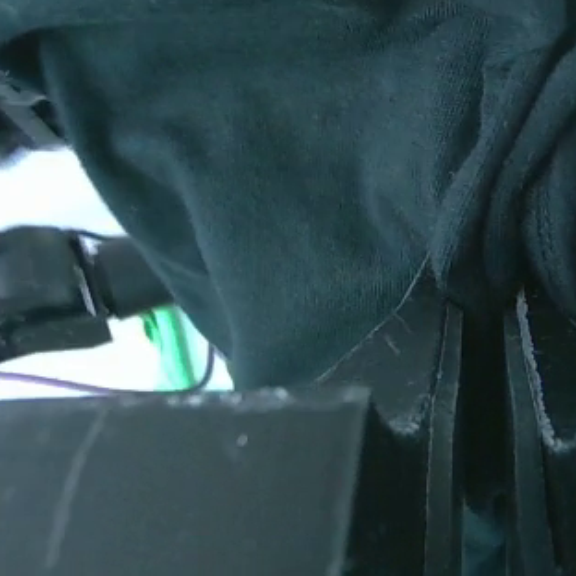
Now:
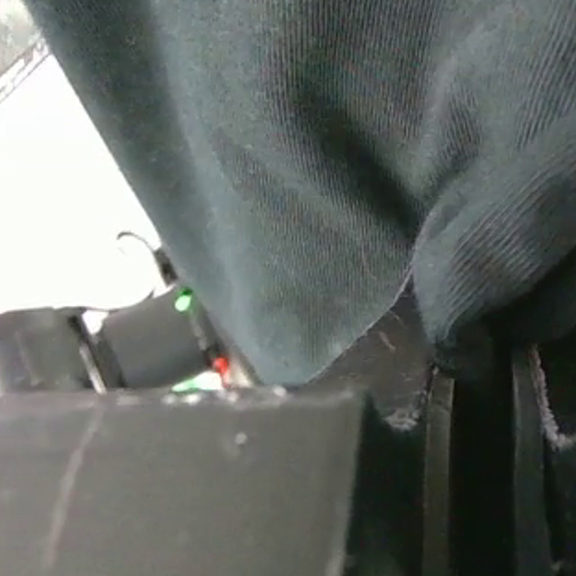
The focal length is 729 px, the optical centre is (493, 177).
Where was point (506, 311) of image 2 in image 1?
on the gripper
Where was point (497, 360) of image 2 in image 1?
on the gripper
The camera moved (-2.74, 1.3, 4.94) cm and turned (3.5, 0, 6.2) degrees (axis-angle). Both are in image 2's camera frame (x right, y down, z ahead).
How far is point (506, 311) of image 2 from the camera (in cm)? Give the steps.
Match in image 1: it moves with the camera, so can't triangulate
Depth ≈ 10.0 cm
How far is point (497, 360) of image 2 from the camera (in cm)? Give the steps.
Match in image 1: it moves with the camera, so can't triangulate
Depth ≈ 9.2 cm
